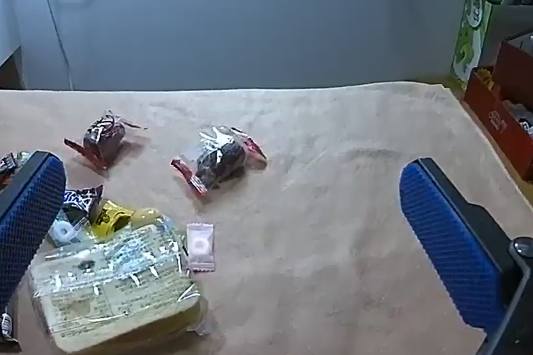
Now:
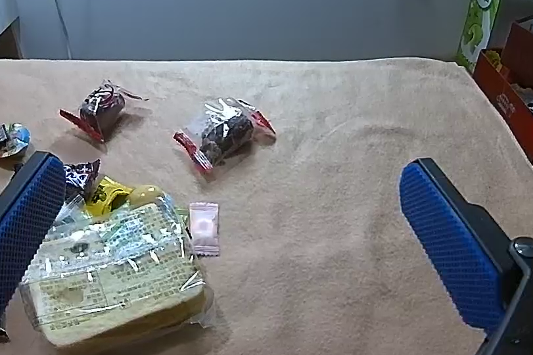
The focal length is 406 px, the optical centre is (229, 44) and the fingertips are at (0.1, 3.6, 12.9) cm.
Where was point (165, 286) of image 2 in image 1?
[164, 297]
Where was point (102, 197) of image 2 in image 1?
[105, 219]
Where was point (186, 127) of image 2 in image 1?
[183, 154]
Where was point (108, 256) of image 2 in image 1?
[112, 272]
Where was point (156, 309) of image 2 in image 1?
[156, 319]
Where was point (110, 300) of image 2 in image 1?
[115, 310]
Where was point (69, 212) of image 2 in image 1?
[75, 233]
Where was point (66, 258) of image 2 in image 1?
[74, 274]
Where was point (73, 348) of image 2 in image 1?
[81, 354]
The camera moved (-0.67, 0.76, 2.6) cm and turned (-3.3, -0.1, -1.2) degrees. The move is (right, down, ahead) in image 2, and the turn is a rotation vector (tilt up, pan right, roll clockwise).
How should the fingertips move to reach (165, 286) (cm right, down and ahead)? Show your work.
Match in image 1: (164, 297)
Lens distortion: too large to triangulate
Depth ≈ 19.8 cm
Right of the camera ≈ -3.6 cm
Down from the camera ≈ 13.7 cm
From the fingertips = (right, down, depth) − fingertips = (-3.6, 13.7, 19.8) − (0.1, 3.6, 12.9) = (-3.7, 10.1, 6.9) cm
Between the fingers? no
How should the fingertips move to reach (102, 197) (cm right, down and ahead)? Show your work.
Match in image 1: (105, 219)
Lens distortion: too large to triangulate
Depth ≈ 28.5 cm
Right of the camera ≈ -9.8 cm
Down from the camera ≈ 11.8 cm
From the fingertips = (right, down, depth) − fingertips = (-9.8, 11.8, 28.5) − (0.1, 3.6, 12.9) = (-9.9, 8.2, 15.6) cm
Between the fingers? no
